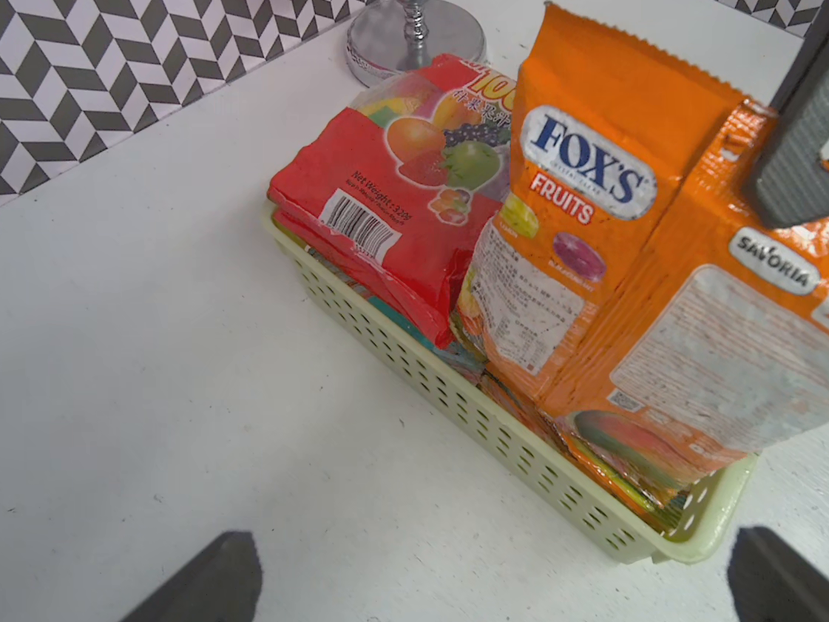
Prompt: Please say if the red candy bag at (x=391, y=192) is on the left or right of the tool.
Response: Left

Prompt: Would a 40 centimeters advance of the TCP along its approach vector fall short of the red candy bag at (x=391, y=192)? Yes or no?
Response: No

